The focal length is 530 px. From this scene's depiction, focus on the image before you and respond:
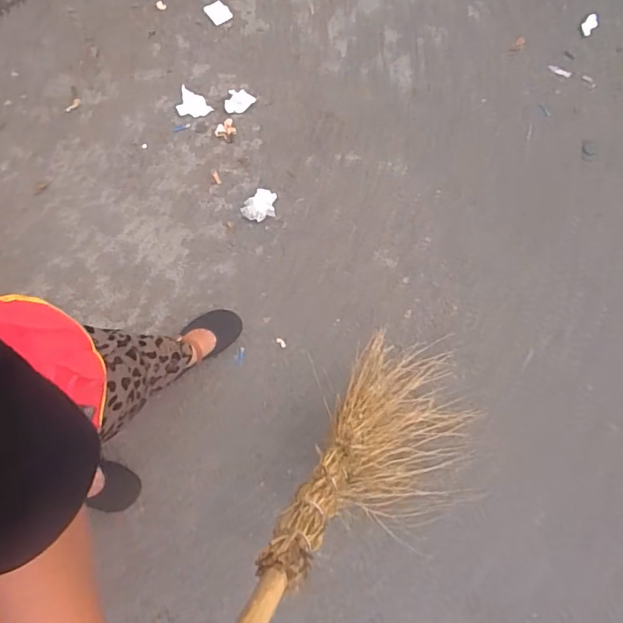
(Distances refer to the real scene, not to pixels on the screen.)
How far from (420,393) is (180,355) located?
1.651 feet

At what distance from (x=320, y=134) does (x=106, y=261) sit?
64.5cm

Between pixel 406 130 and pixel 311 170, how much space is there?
28.8 centimetres

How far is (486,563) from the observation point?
1224 millimetres

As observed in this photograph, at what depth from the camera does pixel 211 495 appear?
46.40 inches

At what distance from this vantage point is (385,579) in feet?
3.83

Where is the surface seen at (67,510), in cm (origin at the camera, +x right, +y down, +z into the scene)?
(-15.0, 11.9, 32.9)

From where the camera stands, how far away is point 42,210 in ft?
4.04

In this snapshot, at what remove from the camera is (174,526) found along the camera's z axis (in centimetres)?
116.5

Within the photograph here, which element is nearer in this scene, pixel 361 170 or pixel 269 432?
pixel 269 432

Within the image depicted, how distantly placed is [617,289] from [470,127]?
0.52m

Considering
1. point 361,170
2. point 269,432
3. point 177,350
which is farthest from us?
point 361,170

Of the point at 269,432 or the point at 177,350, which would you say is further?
the point at 269,432

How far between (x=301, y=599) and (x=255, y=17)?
55.73 inches

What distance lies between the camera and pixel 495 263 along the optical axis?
4.321 feet

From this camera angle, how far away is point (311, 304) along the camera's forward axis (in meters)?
1.25

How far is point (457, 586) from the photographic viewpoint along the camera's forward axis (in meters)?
1.21

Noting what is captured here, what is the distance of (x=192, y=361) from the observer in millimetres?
1127

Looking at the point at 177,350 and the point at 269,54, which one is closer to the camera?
the point at 177,350

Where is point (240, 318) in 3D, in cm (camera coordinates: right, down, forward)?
(-17.0, 1.0, 123.4)

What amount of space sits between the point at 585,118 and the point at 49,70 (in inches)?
56.89

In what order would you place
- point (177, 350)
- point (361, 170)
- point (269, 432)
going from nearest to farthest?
point (177, 350) < point (269, 432) < point (361, 170)

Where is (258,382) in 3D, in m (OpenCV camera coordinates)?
(-0.126, 0.149, 1.209)
